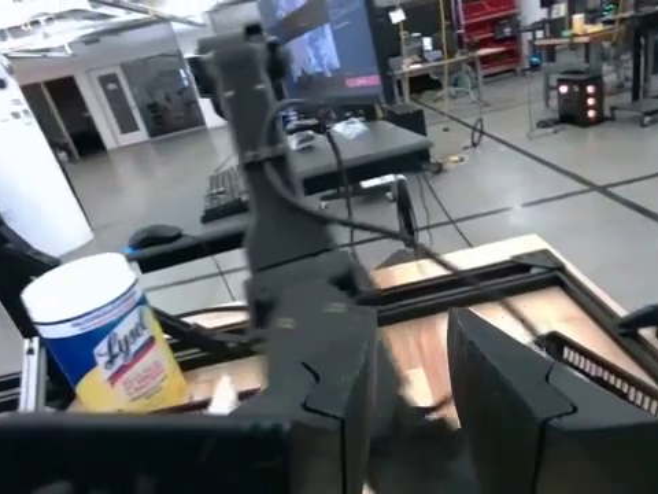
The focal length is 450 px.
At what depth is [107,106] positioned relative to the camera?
5457 mm

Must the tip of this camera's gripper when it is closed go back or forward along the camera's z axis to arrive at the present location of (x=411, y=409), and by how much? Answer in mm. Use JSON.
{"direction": "forward", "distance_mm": 156}

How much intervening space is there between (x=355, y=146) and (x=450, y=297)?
2.021 ft

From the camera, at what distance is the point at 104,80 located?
5359 mm

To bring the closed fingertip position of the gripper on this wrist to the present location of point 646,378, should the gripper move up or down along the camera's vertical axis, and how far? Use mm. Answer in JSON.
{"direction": "down", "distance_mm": 118}

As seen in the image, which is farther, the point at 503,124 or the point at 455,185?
the point at 503,124

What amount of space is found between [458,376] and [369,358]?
21mm

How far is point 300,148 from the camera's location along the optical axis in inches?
48.28

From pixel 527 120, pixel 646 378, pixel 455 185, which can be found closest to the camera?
pixel 646 378

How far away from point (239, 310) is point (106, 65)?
5559 millimetres

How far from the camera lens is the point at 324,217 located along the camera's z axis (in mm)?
312

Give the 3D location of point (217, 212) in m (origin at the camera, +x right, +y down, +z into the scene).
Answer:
(-0.265, -0.084, 1.095)

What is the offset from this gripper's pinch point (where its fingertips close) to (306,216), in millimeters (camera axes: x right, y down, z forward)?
(-36, -40, 205)

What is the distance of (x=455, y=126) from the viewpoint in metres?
4.958

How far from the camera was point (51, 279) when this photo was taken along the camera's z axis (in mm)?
523

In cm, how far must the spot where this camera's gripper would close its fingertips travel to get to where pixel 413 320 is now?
54.1

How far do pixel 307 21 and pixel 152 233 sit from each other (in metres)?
0.585

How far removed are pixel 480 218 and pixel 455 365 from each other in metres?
2.959

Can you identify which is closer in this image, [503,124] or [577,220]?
[577,220]

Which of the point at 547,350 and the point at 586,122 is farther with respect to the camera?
the point at 586,122

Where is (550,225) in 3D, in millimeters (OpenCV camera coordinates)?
(1340, -129, 2574)

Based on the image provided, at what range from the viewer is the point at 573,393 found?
0.199 ft

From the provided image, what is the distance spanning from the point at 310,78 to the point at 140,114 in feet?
16.674

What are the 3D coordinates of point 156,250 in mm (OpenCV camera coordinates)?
(-371, 7, 1003)

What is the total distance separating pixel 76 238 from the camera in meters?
4.178

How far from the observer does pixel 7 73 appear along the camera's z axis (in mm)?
3742

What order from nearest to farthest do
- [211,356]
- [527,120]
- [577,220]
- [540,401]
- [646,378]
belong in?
[540,401], [646,378], [211,356], [577,220], [527,120]
